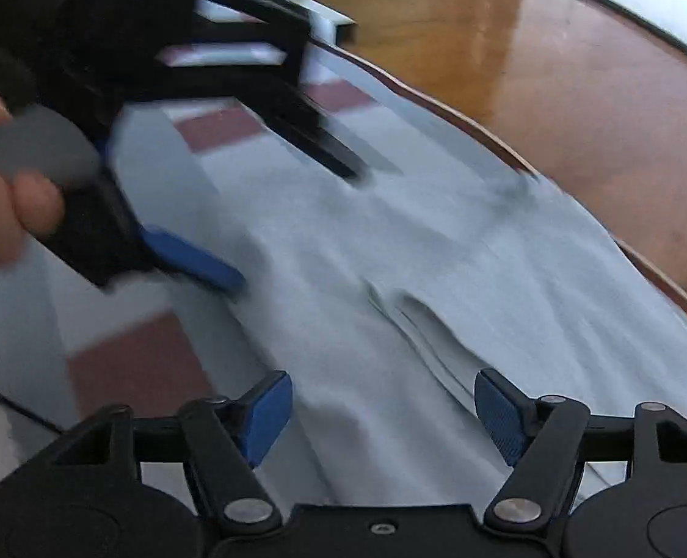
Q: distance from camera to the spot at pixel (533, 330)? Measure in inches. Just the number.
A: 10.2
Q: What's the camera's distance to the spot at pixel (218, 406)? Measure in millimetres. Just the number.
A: 92
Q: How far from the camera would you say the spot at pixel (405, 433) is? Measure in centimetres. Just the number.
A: 21.0
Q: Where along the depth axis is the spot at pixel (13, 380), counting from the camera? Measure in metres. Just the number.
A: 0.199
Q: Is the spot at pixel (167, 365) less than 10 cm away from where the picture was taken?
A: No.
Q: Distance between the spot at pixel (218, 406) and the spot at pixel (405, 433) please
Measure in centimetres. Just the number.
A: 13.9
